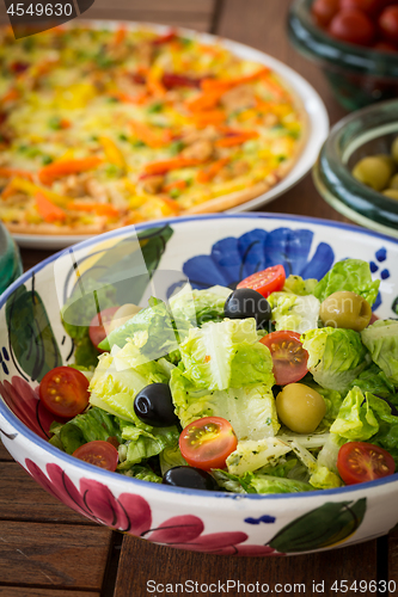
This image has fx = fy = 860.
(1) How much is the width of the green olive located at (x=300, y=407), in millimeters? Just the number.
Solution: 21
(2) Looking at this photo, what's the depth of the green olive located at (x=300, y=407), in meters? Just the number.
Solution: 0.384
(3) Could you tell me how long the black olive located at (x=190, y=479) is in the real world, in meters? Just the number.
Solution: 0.022
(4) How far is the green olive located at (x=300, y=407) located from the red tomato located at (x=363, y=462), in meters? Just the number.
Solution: 0.037
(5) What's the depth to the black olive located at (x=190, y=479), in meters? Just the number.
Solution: 0.356
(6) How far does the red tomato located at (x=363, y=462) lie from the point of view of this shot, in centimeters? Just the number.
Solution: 36.6
